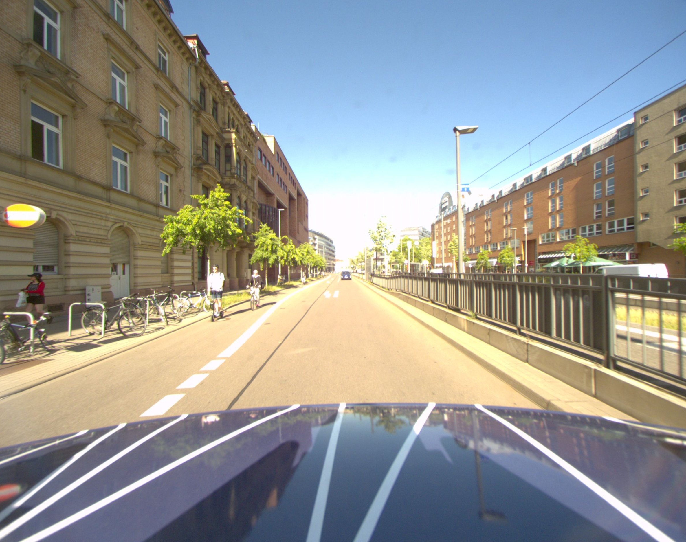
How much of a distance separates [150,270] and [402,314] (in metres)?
13.1

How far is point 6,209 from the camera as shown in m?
8.02

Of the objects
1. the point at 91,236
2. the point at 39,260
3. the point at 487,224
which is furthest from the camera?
the point at 487,224

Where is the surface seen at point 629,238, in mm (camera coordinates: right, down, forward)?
(34539, -3924, 31705)

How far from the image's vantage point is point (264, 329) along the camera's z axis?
8.03 meters

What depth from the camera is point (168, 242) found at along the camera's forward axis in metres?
15.5

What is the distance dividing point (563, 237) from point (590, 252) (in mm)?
13275

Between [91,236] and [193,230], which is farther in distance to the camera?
[193,230]

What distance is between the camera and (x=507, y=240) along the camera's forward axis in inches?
2318

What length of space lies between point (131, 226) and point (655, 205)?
1846 inches

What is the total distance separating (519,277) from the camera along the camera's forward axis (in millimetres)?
21211

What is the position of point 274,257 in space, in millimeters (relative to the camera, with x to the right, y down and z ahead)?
(-5861, -1129, 22643)

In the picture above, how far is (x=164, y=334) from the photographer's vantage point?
25.4 ft

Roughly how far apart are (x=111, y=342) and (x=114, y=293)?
7.27m

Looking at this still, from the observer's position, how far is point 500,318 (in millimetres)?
4575

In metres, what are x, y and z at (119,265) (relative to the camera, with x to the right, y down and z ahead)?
(-10.55, -0.24, 12.46)

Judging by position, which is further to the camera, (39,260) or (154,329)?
(39,260)

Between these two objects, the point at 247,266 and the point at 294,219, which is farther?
the point at 294,219

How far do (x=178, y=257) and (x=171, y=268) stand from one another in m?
0.89

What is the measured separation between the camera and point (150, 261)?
13.8 m

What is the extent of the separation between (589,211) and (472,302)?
4555 centimetres

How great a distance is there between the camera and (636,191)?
99.4ft

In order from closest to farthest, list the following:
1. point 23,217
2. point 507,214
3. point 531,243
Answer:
point 23,217 → point 531,243 → point 507,214
